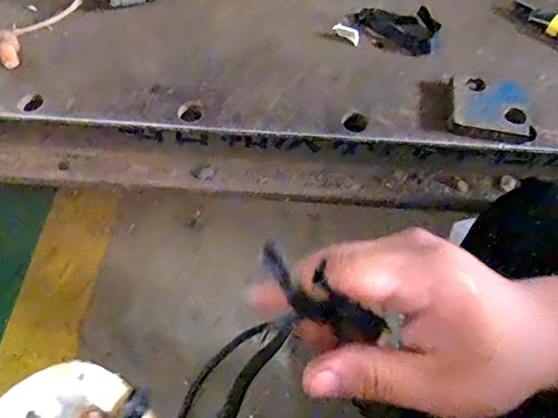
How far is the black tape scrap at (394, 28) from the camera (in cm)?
51.9
